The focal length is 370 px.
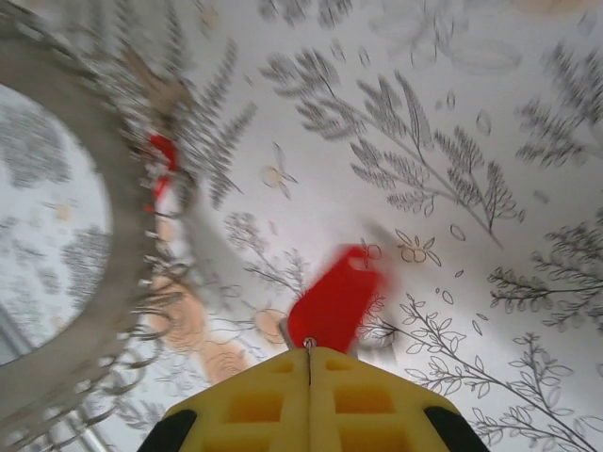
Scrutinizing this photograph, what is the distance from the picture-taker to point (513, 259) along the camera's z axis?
12.1cm

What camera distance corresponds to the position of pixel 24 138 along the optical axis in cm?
22.1

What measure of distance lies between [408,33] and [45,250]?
0.236 m

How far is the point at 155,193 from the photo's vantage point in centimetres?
17.8

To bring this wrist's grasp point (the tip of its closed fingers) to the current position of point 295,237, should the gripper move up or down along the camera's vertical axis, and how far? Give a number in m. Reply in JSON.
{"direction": "up", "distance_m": 0.031}

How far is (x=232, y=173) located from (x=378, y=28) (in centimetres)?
8.2

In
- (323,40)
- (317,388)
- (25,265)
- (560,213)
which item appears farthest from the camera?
(25,265)

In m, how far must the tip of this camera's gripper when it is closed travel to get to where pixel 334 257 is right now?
0.059

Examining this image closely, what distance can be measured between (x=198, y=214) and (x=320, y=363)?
4.44 inches

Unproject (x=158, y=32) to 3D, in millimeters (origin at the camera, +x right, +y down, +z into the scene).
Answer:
(-68, -90, 169)

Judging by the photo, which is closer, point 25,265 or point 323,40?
point 323,40

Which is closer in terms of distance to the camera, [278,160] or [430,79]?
[430,79]

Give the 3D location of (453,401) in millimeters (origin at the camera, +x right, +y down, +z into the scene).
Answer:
(55, 65, 135)

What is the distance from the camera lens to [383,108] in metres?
0.132

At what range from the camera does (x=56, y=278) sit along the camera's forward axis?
0.226m

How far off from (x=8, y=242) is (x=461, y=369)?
281mm

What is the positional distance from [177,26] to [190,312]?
5.28 inches

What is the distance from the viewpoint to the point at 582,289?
11.4cm

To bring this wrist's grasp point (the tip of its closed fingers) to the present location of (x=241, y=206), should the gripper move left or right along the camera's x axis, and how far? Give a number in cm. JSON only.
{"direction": "left", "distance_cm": 2.9}

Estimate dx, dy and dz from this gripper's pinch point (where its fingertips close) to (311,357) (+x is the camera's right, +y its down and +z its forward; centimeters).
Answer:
(0.0, -0.6, -1.0)

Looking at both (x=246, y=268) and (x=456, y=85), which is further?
(x=246, y=268)

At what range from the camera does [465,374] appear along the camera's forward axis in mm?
132

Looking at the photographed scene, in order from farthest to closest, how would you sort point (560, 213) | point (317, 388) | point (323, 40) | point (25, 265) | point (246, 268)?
1. point (25, 265)
2. point (246, 268)
3. point (323, 40)
4. point (560, 213)
5. point (317, 388)

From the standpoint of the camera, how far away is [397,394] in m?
0.067

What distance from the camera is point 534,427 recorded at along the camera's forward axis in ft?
0.408

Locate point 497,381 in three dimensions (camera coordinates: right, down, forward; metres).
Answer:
(0.068, 0.055, 0.128)

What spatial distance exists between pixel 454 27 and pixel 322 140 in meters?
0.058
